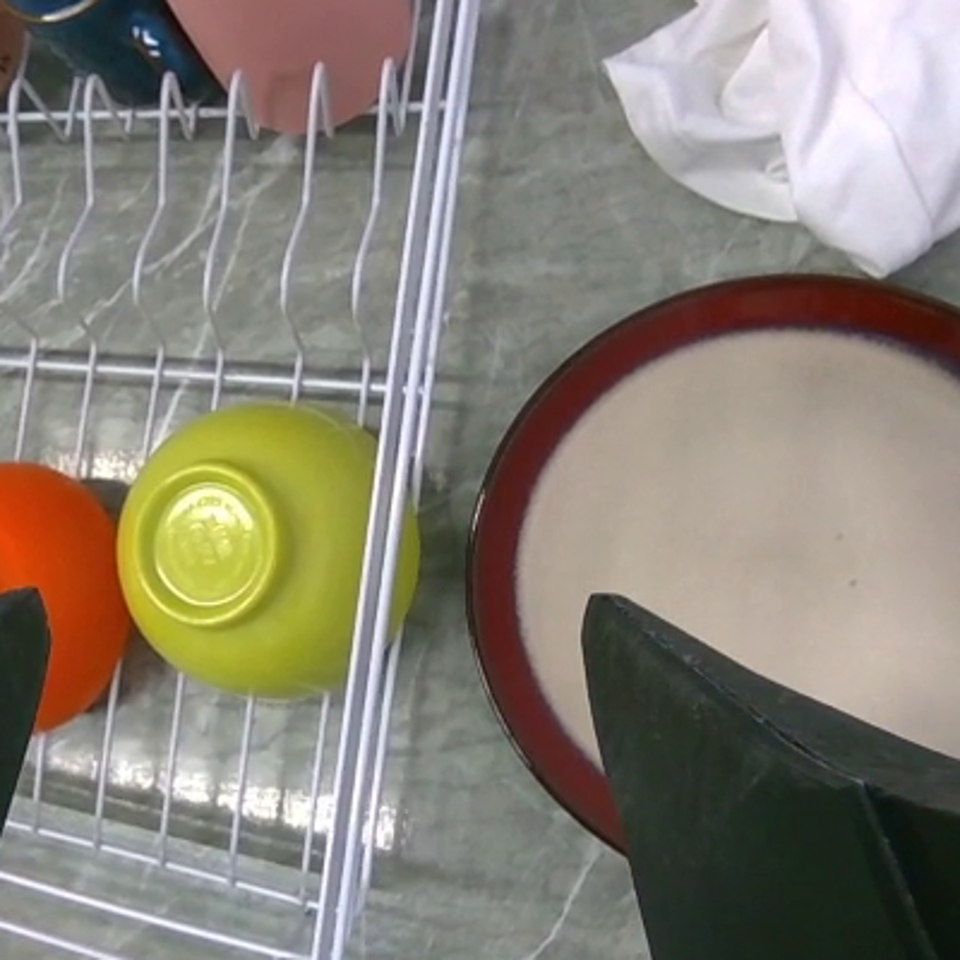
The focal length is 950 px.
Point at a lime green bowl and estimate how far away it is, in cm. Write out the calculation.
Location: (241, 536)
Opposite edges: (221, 688), (259, 405)
Span in pixels = sqrt((259 - 221)^2 + (688 - 405)^2) = 286 px
Physical span ≈ 9.7 cm
Depth = focal length * physical span / span in pixels = 950 * 9.7 / 286 = 32.2 cm
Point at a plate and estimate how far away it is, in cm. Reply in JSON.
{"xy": [829, 471], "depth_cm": 31.1}
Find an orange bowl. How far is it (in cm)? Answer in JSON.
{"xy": [1, 526], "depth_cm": 34.8}
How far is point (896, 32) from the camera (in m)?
0.29
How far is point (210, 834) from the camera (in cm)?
38.2
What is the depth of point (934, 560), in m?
0.30
